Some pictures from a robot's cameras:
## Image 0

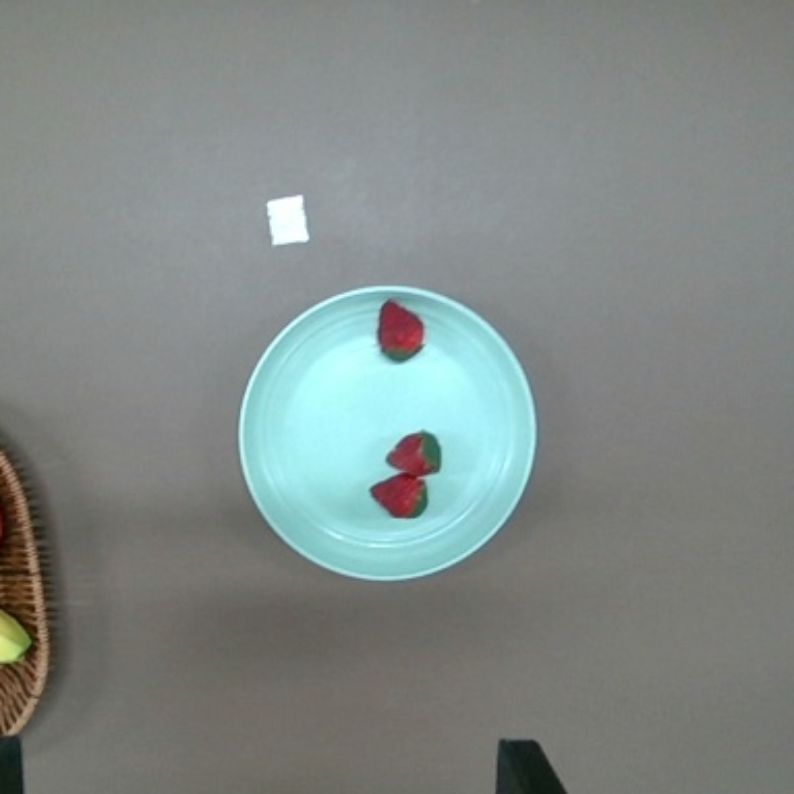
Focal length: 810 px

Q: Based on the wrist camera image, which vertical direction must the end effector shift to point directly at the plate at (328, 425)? up
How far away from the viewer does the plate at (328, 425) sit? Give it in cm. 55.5
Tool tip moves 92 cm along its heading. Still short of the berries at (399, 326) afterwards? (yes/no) No
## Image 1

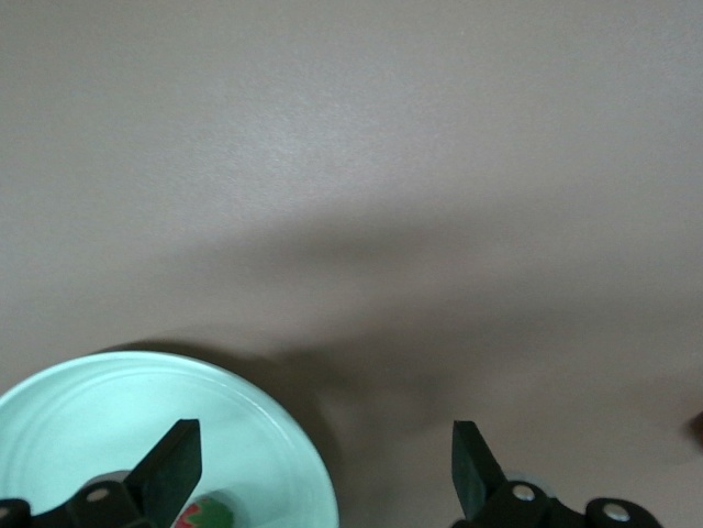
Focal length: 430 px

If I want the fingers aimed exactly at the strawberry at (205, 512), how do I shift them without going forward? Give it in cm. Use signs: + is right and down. [-7.1, 7.6]
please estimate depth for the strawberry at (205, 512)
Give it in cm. 23.0
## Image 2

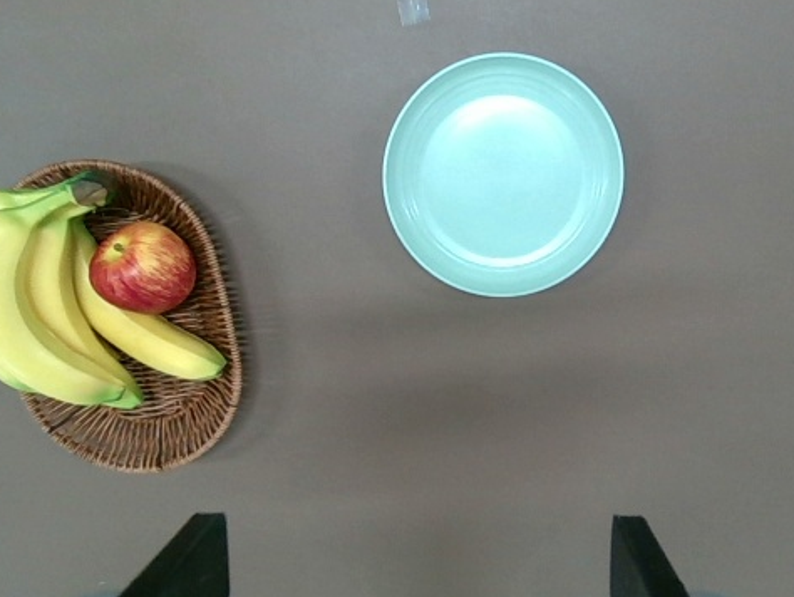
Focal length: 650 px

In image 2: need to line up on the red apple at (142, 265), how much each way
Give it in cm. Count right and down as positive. [-24.1, -4.6]
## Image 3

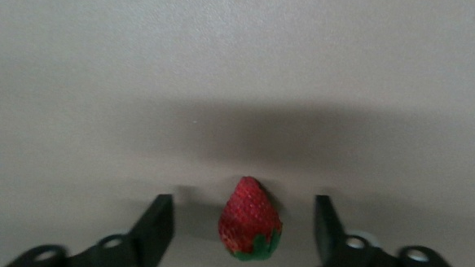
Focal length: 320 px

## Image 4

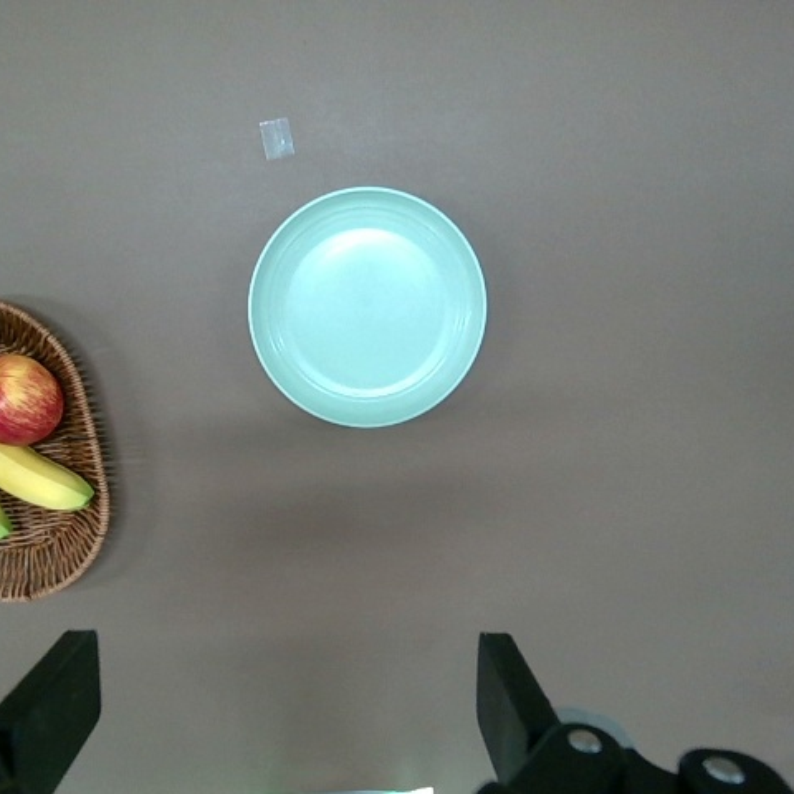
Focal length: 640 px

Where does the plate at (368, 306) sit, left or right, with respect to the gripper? right
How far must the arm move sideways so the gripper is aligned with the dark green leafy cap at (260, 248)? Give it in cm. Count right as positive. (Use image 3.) 0.9
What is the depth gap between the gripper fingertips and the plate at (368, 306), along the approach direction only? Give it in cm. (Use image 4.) 39.6
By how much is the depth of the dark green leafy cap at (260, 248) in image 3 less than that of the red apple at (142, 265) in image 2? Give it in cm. 35.7
